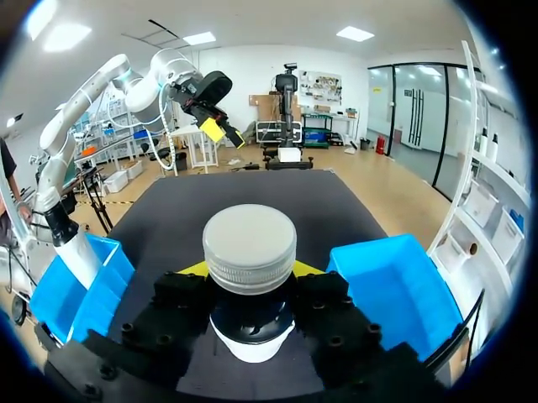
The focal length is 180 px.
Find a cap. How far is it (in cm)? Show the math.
Position in the image: (250, 240)
Edges: (203, 250), (295, 250)
Span in the image = 295 - 203 = 92 px
Physical span ≈ 3.9 cm
Distance from the camera = focal length · physical span / span in the image = 180 · 3.9 / 92 = 7.6 cm
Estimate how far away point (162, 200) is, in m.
0.477
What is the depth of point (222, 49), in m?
3.114
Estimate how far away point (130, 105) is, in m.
0.323
